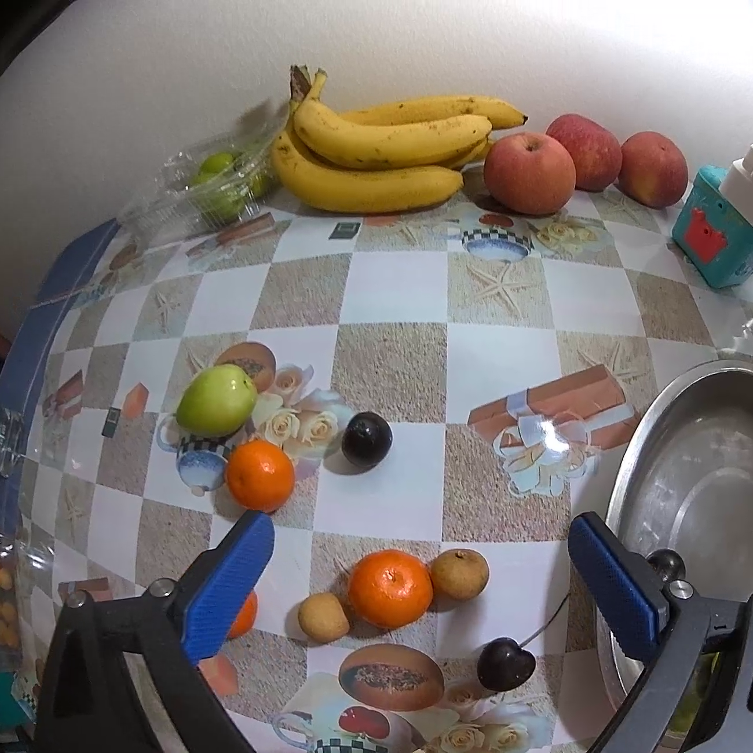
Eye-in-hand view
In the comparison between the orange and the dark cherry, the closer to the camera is the dark cherry.
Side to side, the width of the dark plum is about 24 mm.
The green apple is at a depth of 172 mm.
